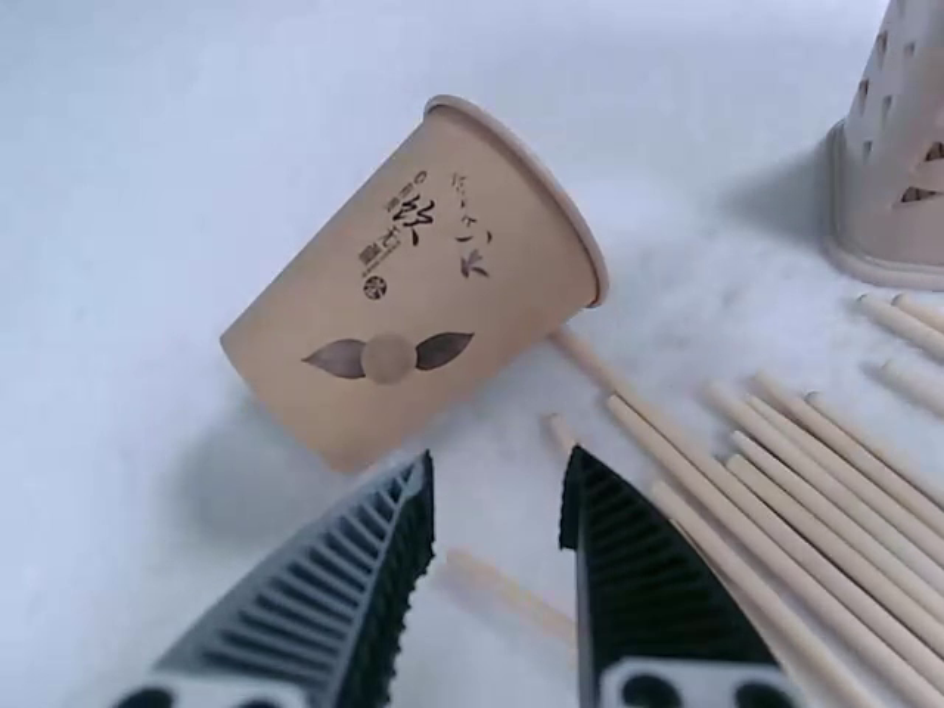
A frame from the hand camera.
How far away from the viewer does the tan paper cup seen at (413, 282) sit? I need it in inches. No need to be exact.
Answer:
6 inches
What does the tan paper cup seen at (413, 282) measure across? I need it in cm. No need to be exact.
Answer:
5 centimetres
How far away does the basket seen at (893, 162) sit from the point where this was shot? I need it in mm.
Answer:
153 millimetres
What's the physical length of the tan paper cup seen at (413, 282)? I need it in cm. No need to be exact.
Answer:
8 centimetres
